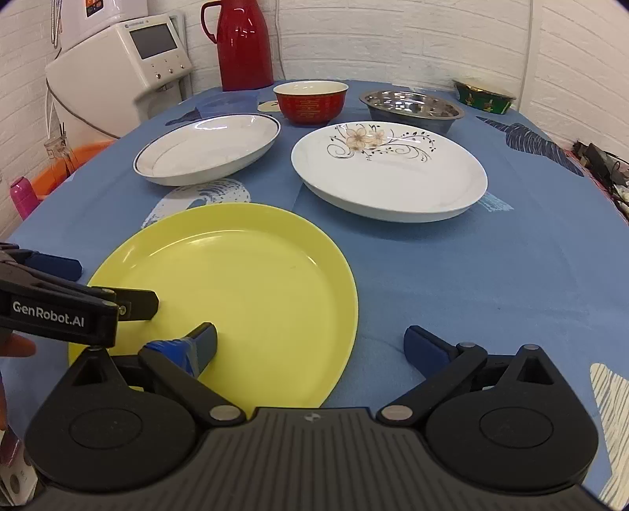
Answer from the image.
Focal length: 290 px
farther from viewpoint the point at <193, 255> vs the point at <397, 95>: the point at <397, 95>
farther from viewpoint the yellow plate at pixel <236, 291> vs the point at <495, 83>: the point at <495, 83>
farther from viewpoint the point at <514, 242> vs the point at <376, 171>: the point at <376, 171>
the point at <74, 220> distance from lens: 252 millimeters
range to the point at <523, 204>: 241 millimeters
